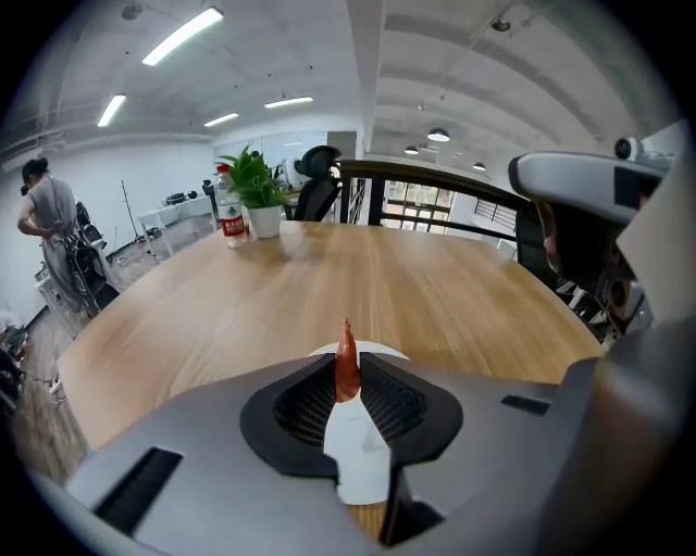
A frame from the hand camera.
**Question:** In three-dimensional space, how far apart are the bottle located at column 228, row 216 and the spot at pixel column 302, row 346?
**Answer:** Roughly 39.6 centimetres in a straight line.

**Question:** I'd like the distance from the camera to the spot at pixel column 256, row 206.
**Answer:** I'd say 41.5 centimetres.

**Question:** Find the potted plant. Give the pixel, then the depth in cm.
**Answer:** column 256, row 191, 38.8 centimetres

**Question:** Would you say the dark railing lies more than 30 centimetres from where the camera is? (Y/N)
**Answer:** Y

